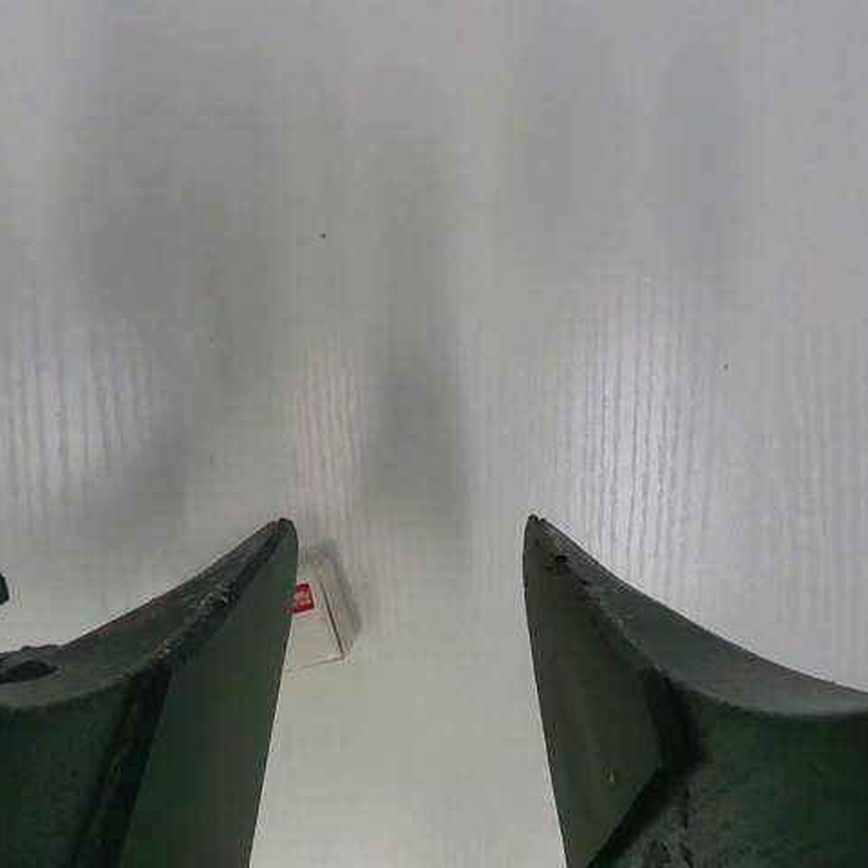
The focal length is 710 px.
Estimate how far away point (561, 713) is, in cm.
11.3
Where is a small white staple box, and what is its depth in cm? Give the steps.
Location: (320, 624)
Edge pixels: (317, 663), (332, 557)
Size in pixels = sqrt((332 - 317)**2 + (663 - 557)**2) = 107 px
True size ~ 3.4 cm
Depth = focal length * true size / size in pixels = 710 * 3.4 / 107 = 22.6 cm
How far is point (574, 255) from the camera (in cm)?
21.8
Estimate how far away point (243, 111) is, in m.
0.217
